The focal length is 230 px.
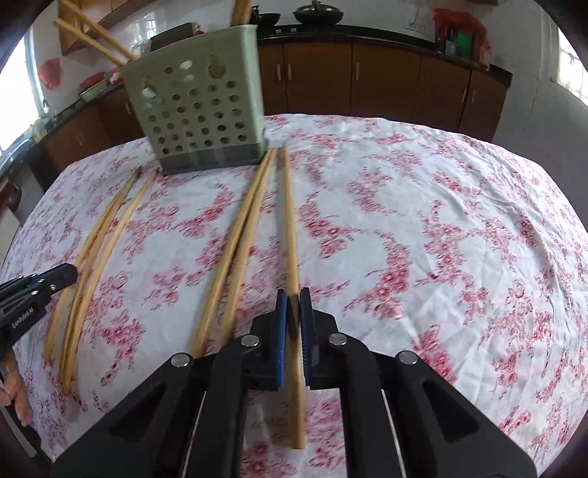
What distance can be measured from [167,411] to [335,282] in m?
0.109

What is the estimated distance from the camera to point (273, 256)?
145 mm

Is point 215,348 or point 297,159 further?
point 297,159

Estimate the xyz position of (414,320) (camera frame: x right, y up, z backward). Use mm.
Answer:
(69, -46, -111)

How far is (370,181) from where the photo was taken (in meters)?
0.191

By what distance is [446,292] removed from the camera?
11.8cm

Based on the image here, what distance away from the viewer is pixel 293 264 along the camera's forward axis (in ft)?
0.451

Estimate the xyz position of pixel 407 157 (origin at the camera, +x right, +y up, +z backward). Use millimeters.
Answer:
(128, 91, -220)

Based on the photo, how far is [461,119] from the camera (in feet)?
3.313

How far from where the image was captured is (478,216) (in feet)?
0.522

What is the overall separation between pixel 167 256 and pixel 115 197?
14.6 centimetres

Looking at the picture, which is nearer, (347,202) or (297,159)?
(347,202)

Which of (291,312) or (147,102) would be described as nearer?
(291,312)

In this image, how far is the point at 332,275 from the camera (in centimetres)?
13.4

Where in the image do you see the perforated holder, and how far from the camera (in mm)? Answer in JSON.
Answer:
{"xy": [198, 110], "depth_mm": 166}

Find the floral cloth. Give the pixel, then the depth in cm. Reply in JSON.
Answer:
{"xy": [422, 205], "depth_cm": 16.9}

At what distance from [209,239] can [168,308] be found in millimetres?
58

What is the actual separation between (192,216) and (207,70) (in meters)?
0.124

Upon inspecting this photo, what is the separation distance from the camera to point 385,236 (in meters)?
0.150
